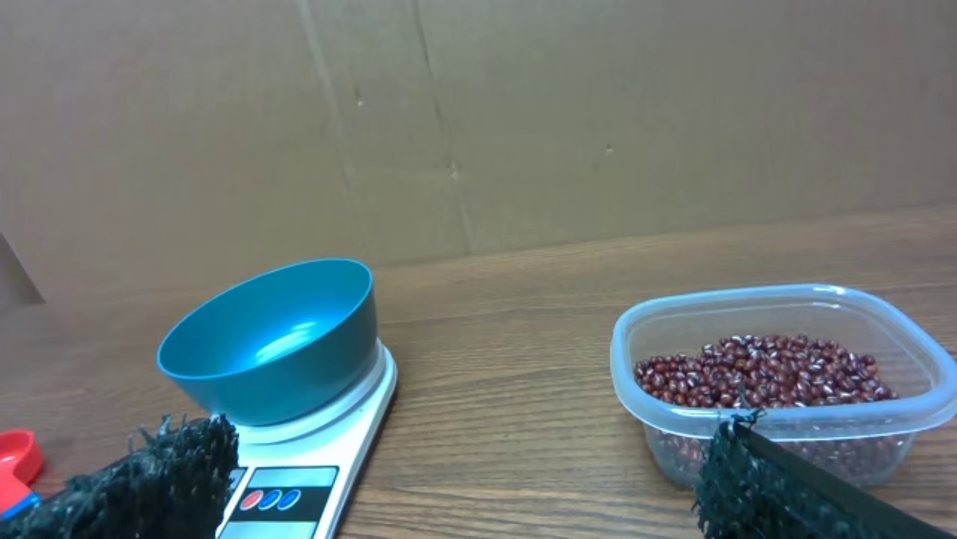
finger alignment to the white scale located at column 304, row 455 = 12.1 centimetres left; 19.1 centimetres down
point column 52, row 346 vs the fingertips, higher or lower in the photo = higher
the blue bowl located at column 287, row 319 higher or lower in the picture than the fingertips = higher
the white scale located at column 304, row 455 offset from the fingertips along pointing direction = 18.3 centimetres
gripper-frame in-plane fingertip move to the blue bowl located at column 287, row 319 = 17.7 centimetres left; 16.2 centimetres down
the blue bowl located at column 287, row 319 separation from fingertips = 40.0 centimetres
